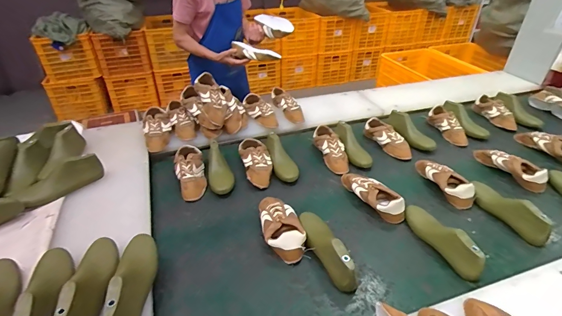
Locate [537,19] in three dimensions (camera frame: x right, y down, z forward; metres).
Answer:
(1.345, -0.726, 1.718)

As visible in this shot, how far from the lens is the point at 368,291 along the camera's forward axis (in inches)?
30.89

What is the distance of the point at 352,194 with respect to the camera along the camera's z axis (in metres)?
1.06

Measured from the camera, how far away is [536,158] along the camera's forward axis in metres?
1.27

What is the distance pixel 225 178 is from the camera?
1.10 metres

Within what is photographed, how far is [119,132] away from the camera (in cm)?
125.5

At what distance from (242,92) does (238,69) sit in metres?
0.13

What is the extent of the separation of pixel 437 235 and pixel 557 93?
50.40 inches

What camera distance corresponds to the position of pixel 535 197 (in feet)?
3.51

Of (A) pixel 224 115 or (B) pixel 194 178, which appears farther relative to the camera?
(A) pixel 224 115

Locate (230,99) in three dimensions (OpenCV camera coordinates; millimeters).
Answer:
(-204, -238, 1332)

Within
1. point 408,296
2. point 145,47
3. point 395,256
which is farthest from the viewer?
point 145,47

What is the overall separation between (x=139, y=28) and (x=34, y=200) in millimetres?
2055

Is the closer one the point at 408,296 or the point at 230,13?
the point at 408,296

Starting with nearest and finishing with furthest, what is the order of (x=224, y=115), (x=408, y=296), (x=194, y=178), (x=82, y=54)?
(x=408, y=296) < (x=194, y=178) < (x=224, y=115) < (x=82, y=54)

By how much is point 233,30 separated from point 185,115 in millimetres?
586

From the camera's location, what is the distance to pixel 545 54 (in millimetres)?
1702

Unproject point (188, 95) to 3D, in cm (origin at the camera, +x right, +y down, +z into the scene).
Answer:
(-36.1, -24.3, 128.6)

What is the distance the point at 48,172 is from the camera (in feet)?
3.24

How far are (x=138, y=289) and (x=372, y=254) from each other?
1.874 ft

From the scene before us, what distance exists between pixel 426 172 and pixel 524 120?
64.9 centimetres

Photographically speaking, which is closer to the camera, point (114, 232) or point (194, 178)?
point (114, 232)

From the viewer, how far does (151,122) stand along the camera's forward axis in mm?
1212
